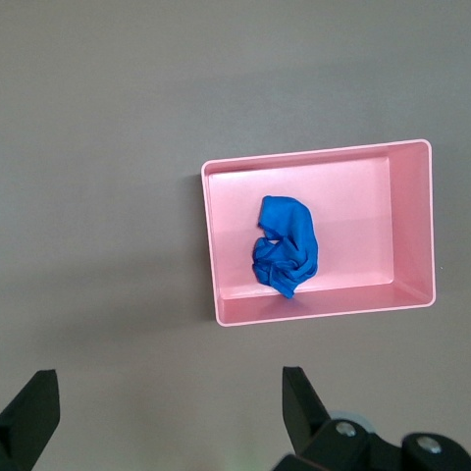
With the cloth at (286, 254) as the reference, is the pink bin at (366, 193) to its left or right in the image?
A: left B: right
B
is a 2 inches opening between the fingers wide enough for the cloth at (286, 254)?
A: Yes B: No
B
